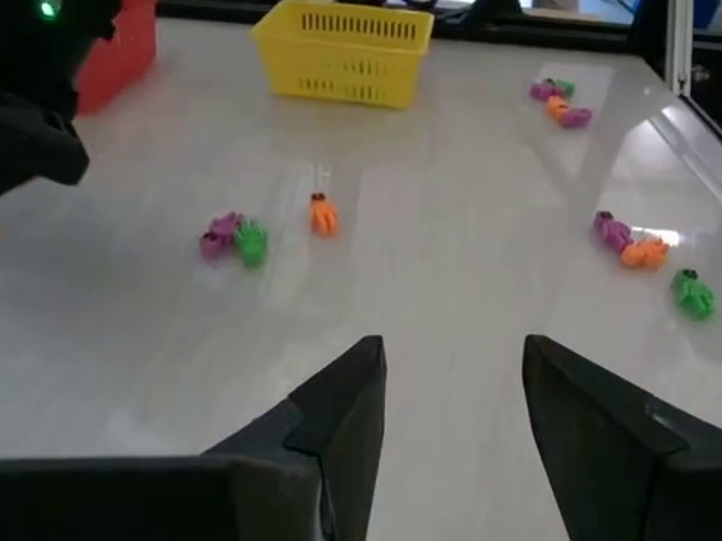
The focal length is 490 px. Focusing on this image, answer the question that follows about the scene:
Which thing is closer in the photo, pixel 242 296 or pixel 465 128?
pixel 242 296

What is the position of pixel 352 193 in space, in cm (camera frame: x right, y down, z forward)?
(-0.5, -5.5, 35.2)

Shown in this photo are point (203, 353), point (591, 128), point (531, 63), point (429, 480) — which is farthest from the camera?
point (531, 63)

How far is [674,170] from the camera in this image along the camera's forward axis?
39.2 cm

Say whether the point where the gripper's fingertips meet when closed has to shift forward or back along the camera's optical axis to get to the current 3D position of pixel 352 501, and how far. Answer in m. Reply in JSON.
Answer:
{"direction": "back", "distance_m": 0.033}

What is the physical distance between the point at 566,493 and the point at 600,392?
0.021 m

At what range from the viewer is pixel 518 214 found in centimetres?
33.9

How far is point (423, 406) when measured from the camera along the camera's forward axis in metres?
0.226

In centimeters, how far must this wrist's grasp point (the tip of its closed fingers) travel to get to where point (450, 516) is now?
11.3

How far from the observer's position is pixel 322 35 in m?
0.517

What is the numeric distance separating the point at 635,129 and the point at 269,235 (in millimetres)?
365

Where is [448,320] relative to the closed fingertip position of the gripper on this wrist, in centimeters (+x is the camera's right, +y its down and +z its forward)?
(2.8, 0.8, 15.7)

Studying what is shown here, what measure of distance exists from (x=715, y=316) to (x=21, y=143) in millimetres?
355

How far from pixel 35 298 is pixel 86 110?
0.712 feet

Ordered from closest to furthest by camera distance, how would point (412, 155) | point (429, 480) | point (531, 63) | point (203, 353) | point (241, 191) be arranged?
point (429, 480)
point (203, 353)
point (241, 191)
point (412, 155)
point (531, 63)

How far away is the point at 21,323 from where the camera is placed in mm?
258

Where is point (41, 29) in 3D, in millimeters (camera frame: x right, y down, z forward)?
(-130, -99, 212)

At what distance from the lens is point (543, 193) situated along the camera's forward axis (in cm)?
36.0

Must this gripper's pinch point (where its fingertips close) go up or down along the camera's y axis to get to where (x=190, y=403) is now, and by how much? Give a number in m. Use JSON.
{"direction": "down", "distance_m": 0.040}

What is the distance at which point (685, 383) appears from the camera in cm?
23.3

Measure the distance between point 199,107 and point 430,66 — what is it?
0.826 ft

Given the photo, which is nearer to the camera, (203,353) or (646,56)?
(203,353)

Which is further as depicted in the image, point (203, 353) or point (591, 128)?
point (591, 128)

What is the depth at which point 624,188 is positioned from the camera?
1.205 ft

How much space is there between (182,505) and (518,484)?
193mm

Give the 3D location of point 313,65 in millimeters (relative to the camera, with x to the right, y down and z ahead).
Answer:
(-40, -178, 429)

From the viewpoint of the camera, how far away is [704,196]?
0.363 metres
